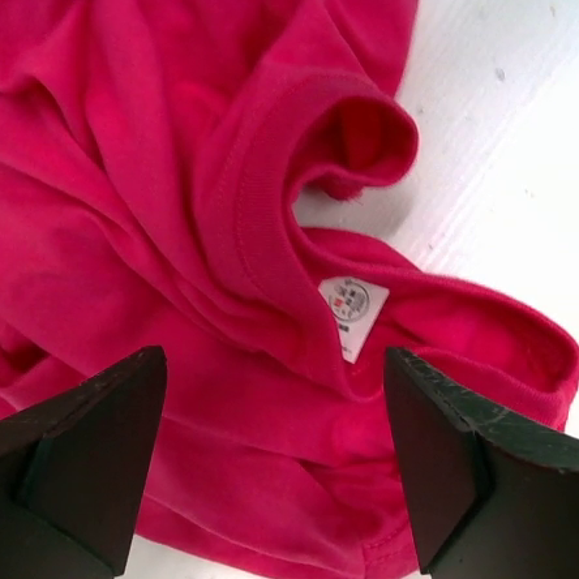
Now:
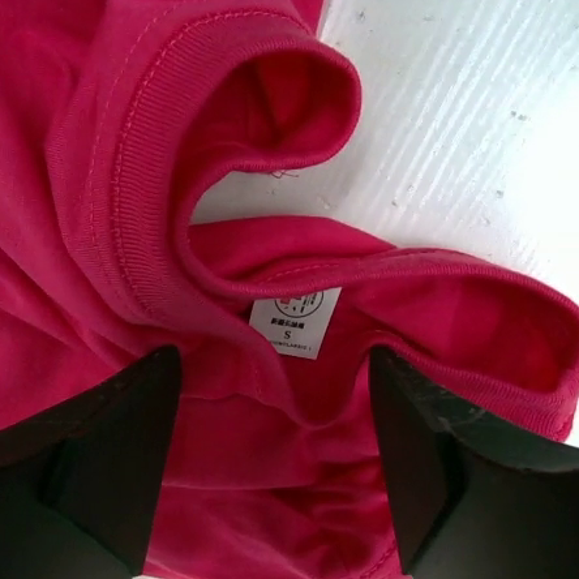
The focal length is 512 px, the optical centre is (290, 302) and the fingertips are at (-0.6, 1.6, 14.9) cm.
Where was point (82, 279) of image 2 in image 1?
[198, 248]
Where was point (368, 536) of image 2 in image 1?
[380, 512]
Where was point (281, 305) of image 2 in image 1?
[335, 304]
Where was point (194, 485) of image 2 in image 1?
[242, 441]
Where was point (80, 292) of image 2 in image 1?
[192, 259]
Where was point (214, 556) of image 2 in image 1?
[243, 515]
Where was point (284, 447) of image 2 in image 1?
[320, 426]
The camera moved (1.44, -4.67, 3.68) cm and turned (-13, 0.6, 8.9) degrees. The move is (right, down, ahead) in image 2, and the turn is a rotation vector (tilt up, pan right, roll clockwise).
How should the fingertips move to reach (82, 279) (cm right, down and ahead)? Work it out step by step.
In image 1: (198, 248)
Lens distortion: small
With the camera's turn undone = (198, 248) rotated by (13, -0.6, -8.9) degrees = (171, 142)
Disparity in y = 142 − 279 = -137 px
Pixels from centre = 142 − 302 = -160 px
Depth = (focal length × move down − pixels from centre × move ahead) ÷ disparity = (512 × (-4.67) − (-160) × 3.68) ÷ (-137) = (-2391.04 − (-588.8)) ÷ (-137) = -1802.24 ÷ (-137) = 13.2 cm
Right of the camera = (x − centre x) × depth ÷ focal length = (82 − 290) × 13.2 ÷ 512 = -5.4 cm
Down from the camera = (y − centre y) × depth ÷ focal length = (279 − 302) × 13.2 ÷ 512 = -0.6 cm
From the fingertips = (right, down, depth) − fingertips = (-5.4, -0.6, 13.2) − (-0.6, 1.6, 14.9) = (-4.8, -2.2, -1.7) cm
If I closed now, would that point be between the fingertips? no
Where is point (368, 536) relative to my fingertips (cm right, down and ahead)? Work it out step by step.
In image 1: (380, 512)
Lens distortion: small
With the camera's turn undone = (380, 512) rotated by (13, -0.6, -8.9) degrees = (390, 371)
Disparity in y = 371 − 536 = -165 px
Pixels from centre = 371 − 302 = 69 px
Depth = (focal length × move down − pixels from centre × move ahead) ÷ disparity = (512 × (-4.67) − 69 × 3.68) ÷ (-165) = (-2391.04 − 253.92) ÷ (-165) = -2644.96 ÷ (-165) = 16.0 cm
Right of the camera = (x − centre x) × depth ÷ focal length = (368 − 290) × 16.0 ÷ 512 = 2.4 cm
Down from the camera = (y − centre y) × depth ÷ focal length = (536 − 302) × 16.0 ÷ 512 = 7.3 cm
From the fingertips = (right, down, depth) − fingertips = (2.4, 7.3, 16.0) − (-0.6, 1.6, 14.9) = (3.0, 5.7, 1.1) cm
If I closed now, would that point be between the fingertips? no
